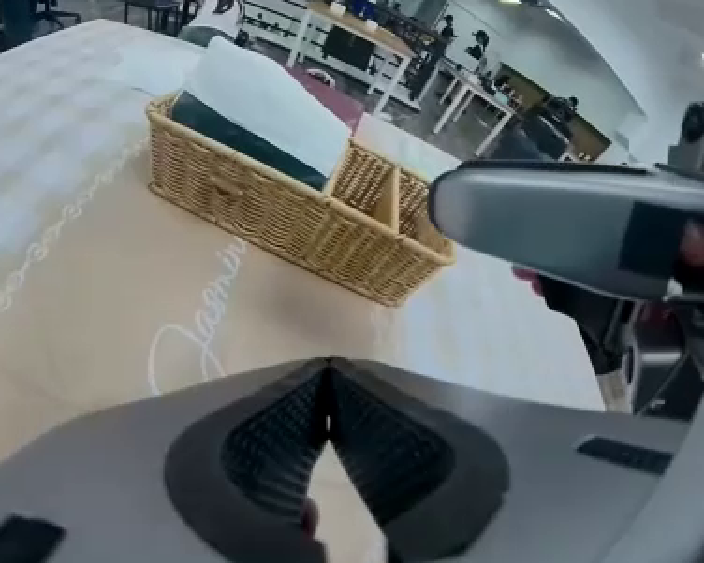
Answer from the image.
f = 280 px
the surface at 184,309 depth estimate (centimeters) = 20.6
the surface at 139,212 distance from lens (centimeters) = 22.0
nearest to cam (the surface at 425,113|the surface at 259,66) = surface at 259,66
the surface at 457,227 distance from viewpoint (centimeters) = 9.3
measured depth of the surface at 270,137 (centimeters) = 21.5
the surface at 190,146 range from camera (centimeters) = 19.0
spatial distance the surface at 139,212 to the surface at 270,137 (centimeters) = 14.6
